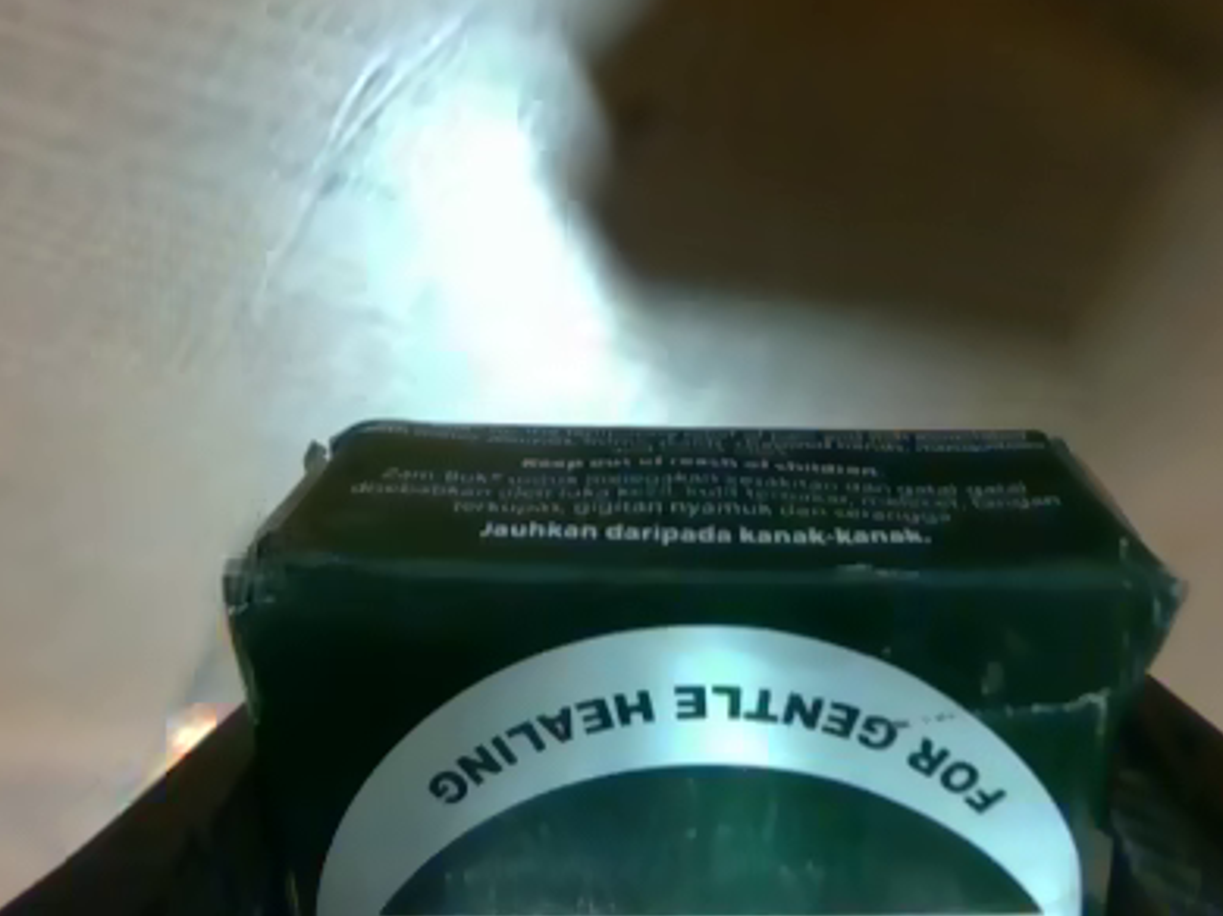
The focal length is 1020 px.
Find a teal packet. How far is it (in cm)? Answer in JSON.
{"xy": [685, 676], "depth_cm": 6.4}
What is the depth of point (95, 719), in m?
0.20
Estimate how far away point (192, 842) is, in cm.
6.0
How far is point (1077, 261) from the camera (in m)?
0.12
